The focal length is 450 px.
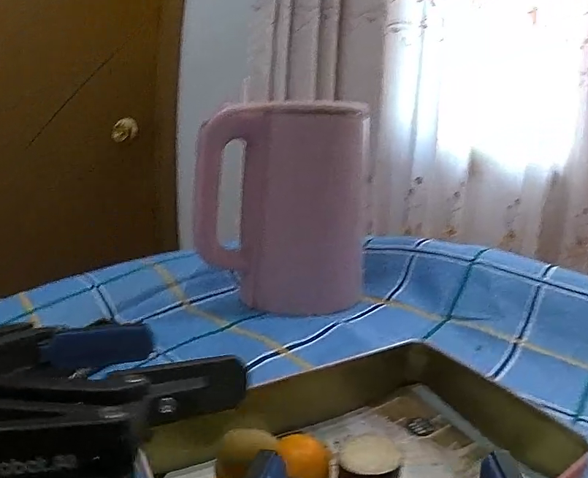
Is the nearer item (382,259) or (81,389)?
(81,389)

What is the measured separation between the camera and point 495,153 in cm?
119.1

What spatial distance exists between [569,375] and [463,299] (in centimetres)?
14.1

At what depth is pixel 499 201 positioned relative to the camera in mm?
1207

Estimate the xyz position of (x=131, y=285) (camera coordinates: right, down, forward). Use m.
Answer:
(-0.184, 0.044, 0.480)

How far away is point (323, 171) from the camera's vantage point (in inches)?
17.00

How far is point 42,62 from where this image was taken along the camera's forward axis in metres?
0.909

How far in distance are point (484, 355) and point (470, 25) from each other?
103.0 cm

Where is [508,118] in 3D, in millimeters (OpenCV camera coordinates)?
(589, -378, 1163)

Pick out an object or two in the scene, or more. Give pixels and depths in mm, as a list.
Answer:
- open tin tray (493, 397): 238 mm
- pink kettle (296, 207): 438 mm

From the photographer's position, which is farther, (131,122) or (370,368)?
(131,122)

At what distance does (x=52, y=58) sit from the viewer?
918 mm

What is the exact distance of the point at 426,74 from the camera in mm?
1059

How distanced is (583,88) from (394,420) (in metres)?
1.350

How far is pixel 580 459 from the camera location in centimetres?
16.1

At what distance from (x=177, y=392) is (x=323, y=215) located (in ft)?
1.068

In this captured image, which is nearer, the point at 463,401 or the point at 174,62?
the point at 463,401

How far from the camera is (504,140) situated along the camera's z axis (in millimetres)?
1181
